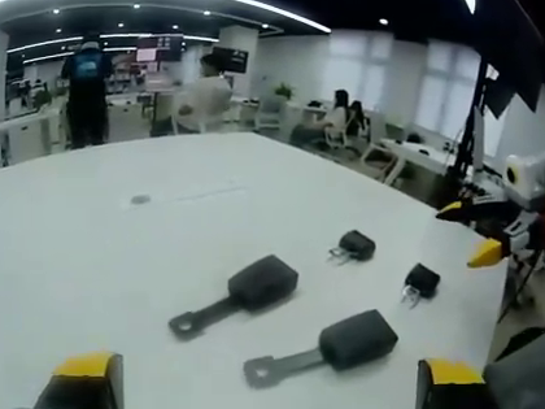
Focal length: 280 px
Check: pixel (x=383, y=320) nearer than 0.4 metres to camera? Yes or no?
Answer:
Yes
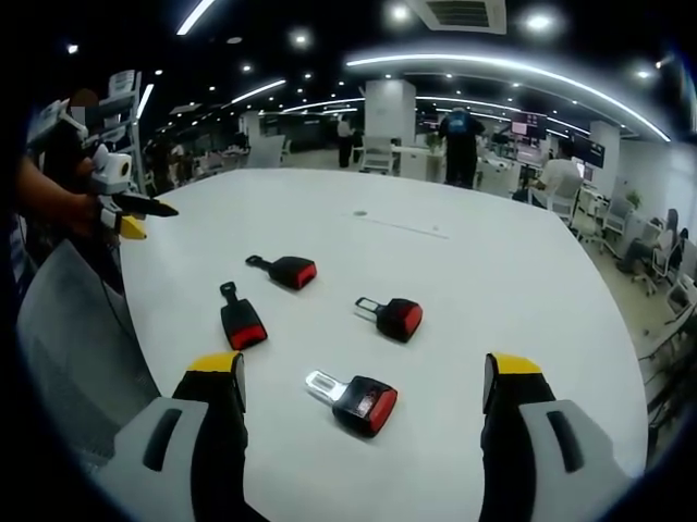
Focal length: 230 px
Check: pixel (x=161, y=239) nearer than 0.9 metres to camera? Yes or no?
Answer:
Yes
